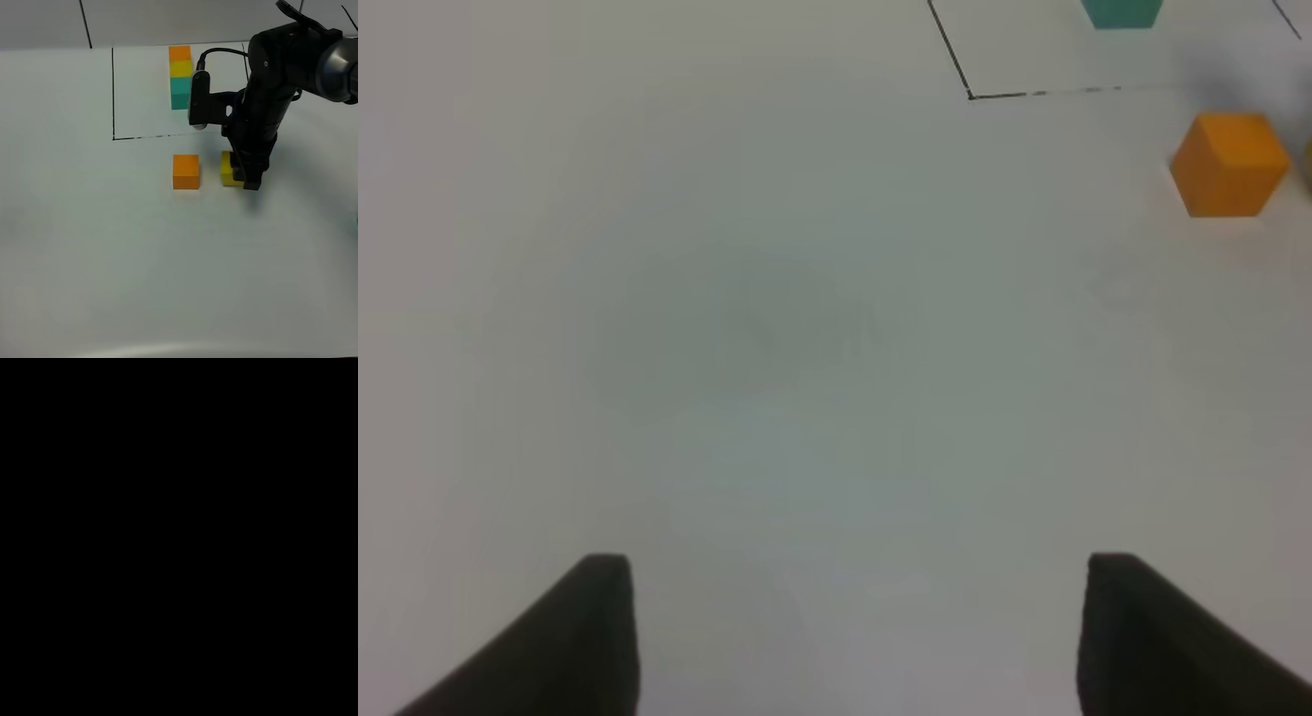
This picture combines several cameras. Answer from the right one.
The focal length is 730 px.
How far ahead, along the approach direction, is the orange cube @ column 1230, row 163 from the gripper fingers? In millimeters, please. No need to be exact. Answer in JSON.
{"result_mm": 295}
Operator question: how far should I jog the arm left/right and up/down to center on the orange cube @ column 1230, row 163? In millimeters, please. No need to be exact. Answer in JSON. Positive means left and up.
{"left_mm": -199, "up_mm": 13}
